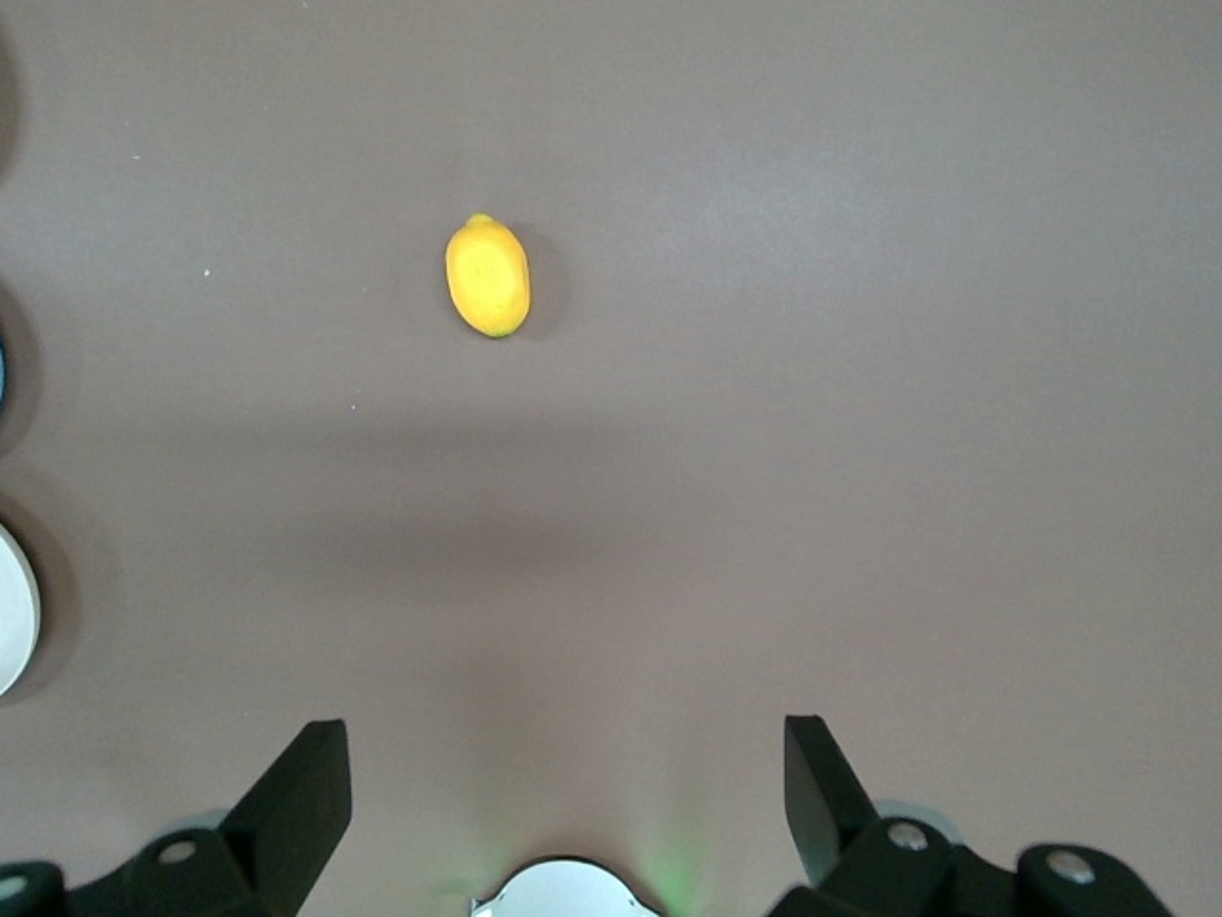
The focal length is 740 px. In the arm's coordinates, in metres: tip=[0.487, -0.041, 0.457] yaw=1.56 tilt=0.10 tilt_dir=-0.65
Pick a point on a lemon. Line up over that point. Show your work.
Lemon: at (487, 274)
Going straight down, the gripper lands at: (628, 426)
Error right in the image ≈ -0.101 m
Error up in the image ≈ 0.122 m
Image right, in the arm's axes = (cos(yaw), sin(yaw)) = (cos(1.56), sin(1.56)) = (0.011, 1.000)
Image up, in the arm's axes = (-sin(yaw), cos(yaw)) = (-1.000, 0.011)
Move = error right × image right + error up × image up = -0.101 × (0.011, 1.000) + 0.122 × (-1.000, 0.011) = (-0.123, -0.100) m
Target = tip + move = (0.487, -0.041) + (-0.123, -0.100) = (0.364, -0.141) m
Distance to move = √((-0.123)² + (-0.100)²) = 0.159 m
Lined up already (within 0.02 m)? 0.159 ≥ 0.02, so no
